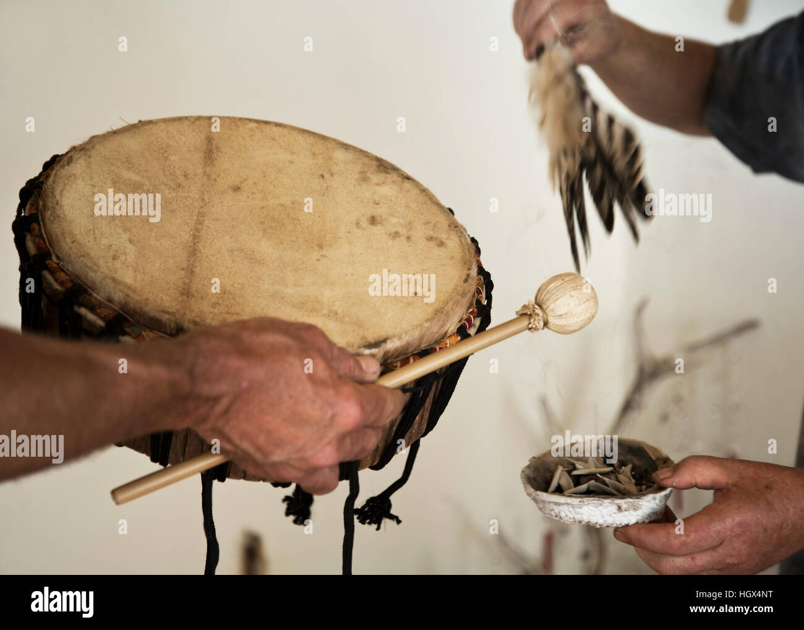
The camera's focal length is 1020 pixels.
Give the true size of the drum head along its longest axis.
28.5 cm

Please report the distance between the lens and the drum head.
66.5 cm

